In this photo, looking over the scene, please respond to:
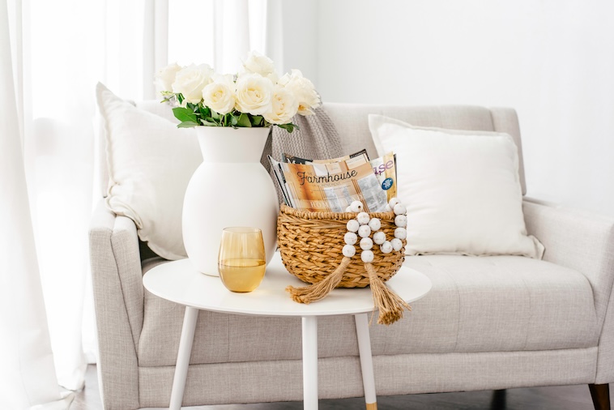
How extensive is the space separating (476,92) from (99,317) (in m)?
2.18

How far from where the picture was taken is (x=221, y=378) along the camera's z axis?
1.54 meters

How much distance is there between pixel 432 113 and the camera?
88.7 inches

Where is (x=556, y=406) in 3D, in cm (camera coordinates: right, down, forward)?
(76, 61, 199)

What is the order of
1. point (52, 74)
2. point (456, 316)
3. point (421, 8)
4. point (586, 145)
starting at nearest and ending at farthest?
point (456, 316)
point (52, 74)
point (586, 145)
point (421, 8)

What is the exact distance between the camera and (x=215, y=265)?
4.29 feet

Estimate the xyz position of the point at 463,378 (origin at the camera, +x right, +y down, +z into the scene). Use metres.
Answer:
(0.40, 0.44, 1.65)

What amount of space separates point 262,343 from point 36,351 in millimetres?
728

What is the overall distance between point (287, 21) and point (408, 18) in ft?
2.14

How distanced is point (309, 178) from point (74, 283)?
112cm

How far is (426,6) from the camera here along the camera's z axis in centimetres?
330

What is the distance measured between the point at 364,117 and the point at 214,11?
985 mm

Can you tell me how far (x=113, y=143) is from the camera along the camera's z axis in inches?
69.8

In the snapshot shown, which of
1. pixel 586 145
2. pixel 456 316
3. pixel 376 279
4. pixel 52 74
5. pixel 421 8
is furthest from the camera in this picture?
pixel 421 8

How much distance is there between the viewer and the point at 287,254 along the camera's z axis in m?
1.27

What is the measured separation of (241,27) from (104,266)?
5.68 feet

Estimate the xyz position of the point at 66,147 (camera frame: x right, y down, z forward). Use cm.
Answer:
(-76, -18, 207)

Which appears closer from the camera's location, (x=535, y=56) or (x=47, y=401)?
(x=47, y=401)

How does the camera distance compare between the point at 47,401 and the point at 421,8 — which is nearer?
the point at 47,401

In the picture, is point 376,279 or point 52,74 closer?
point 376,279

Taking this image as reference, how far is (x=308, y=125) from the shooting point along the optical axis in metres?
2.00

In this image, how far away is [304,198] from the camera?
4.40 ft

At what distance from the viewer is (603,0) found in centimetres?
253
